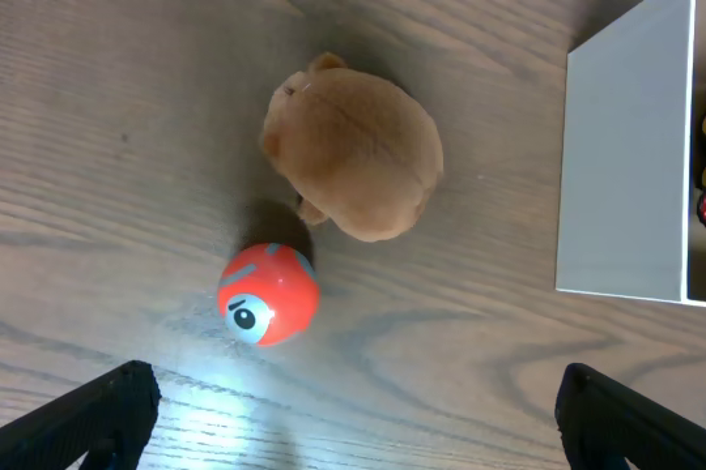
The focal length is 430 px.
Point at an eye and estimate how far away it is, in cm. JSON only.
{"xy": [250, 313], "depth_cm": 22.3}
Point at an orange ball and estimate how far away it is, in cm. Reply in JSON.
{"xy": [267, 293], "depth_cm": 22.3}
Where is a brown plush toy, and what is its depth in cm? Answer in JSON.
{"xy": [352, 141], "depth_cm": 21.6}
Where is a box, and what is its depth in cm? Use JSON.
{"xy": [680, 50], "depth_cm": 22.7}
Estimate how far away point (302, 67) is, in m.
0.294
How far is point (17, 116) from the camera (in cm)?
26.0
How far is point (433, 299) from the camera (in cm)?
30.0
